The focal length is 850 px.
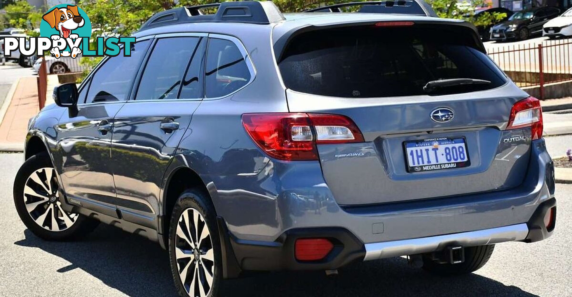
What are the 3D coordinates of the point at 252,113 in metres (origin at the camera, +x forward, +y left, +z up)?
(4.45, 0.17, 0.18)

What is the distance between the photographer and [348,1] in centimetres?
1930

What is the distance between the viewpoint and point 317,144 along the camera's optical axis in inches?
168

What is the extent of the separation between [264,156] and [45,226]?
371 cm

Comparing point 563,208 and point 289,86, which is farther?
point 563,208

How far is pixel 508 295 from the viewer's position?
5.31m

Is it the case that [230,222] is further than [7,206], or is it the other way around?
[7,206]

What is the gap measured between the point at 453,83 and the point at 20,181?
4.29m

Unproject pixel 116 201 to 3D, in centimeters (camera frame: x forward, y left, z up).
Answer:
(602, 120, -37)

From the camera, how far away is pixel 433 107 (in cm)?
450

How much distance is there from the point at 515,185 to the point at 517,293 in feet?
3.11

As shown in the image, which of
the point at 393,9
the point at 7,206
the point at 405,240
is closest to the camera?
the point at 405,240

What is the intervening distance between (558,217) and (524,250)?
3.99ft

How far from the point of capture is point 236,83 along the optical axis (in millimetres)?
4773

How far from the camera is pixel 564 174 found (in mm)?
9531

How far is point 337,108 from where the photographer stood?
169 inches

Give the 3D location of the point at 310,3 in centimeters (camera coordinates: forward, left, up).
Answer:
(1922, -56, 326)

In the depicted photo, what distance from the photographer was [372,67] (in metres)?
4.55

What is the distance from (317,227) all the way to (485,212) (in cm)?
96

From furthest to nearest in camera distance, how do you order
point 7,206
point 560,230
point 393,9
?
point 7,206
point 560,230
point 393,9

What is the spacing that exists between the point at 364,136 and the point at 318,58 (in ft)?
1.63

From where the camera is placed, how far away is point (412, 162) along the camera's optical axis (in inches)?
175

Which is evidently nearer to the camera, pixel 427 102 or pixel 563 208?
pixel 427 102
